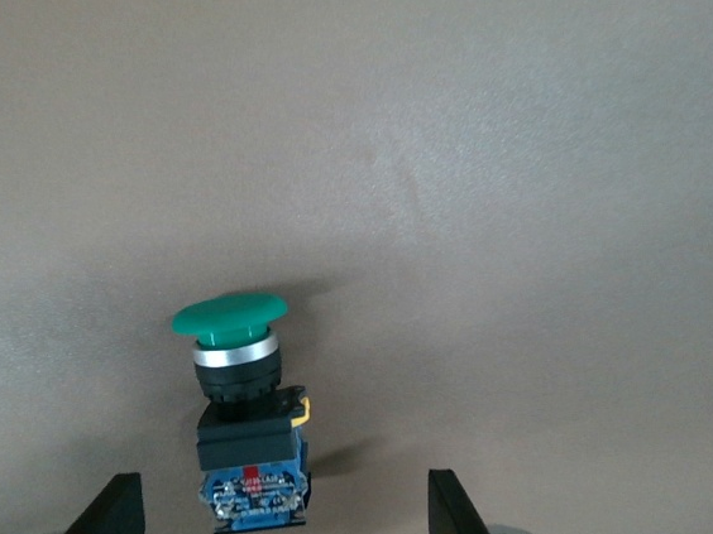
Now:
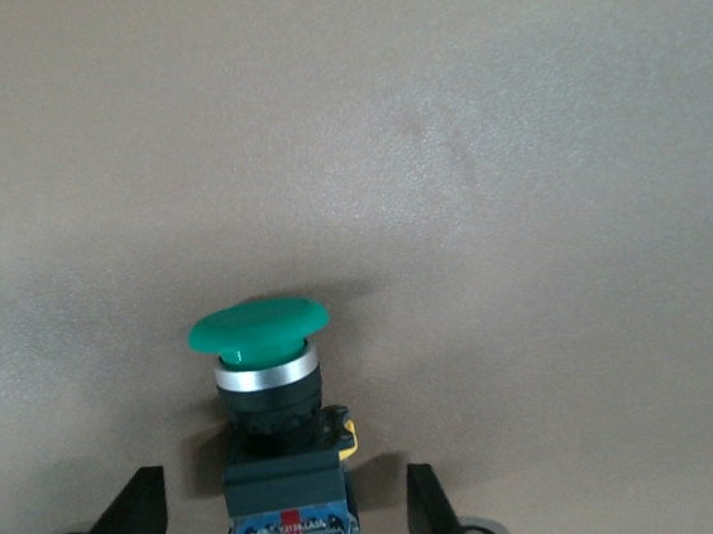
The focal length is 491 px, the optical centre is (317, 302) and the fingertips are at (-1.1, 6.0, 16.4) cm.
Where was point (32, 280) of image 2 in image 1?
[46, 273]
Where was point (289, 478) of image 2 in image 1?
[249, 439]
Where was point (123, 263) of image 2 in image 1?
[122, 261]
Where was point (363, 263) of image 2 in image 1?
[322, 265]
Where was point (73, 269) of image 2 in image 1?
[81, 265]
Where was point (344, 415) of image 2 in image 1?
[301, 392]
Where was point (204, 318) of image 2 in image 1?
[186, 308]
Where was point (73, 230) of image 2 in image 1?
[82, 232]
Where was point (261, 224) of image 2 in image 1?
[237, 231]
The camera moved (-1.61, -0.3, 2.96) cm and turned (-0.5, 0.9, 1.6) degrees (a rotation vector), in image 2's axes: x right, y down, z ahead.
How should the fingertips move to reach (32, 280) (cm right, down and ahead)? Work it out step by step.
Match in image 1: (46, 273)
Lens distortion: small
With the camera's turn undone = (46, 273) rotated by (0.5, -0.9, -1.6) degrees = (35, 276)
Disparity in y = 276 − 280 = -4 px, too small to triangulate
Estimated depth ≈ 15.3 cm
Right of the camera = (x − centre x) × depth / focal length = (32 − 317) × 15.3 / 491 = -8.9 cm
Down from the camera = (y − centre y) × depth / focal length = (280 − 302) × 15.3 / 491 = -0.7 cm
From the fingertips = (right, down, depth) − fingertips = (-8.9, -0.7, 15.3) − (-1.1, 6.0, 16.4) = (-7.8, -6.7, -1.1) cm
Would closing now pinch that exact spot? no
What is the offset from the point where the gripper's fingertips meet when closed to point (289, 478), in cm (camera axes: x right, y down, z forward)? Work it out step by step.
Match in image 1: (249, 439)
Lens distortion: small
With the camera's turn undone = (249, 439) rotated by (0.5, -0.9, -1.6) degrees = (245, 437)
Disparity in x = 245 − 289 = -44 px
Pixels from centre = 245 − 317 = -72 px
Depth = (focal length × move right − pixels from centre × move ahead) / disparity = (491 × (-1.61) − (-72) × 2.96) / (-44) = (-790.51 − (-213.12)) / (-44) = -577.39 / (-44) = 13.1 cm
Right of the camera = (x − centre x) × depth / focal length = (289 − 317) × 13.1 / 491 = -0.7 cm
Down from the camera = (y − centre y) × depth / focal length = (478 − 302) × 13.1 / 491 = 4.7 cm
From the fingertips = (right, down, depth) − fingertips = (-0.7, 4.7, 13.1) − (-1.1, 6.0, 16.4) = (0.4, -1.3, -3.3) cm
Would closing now pinch that exact spot? maybe
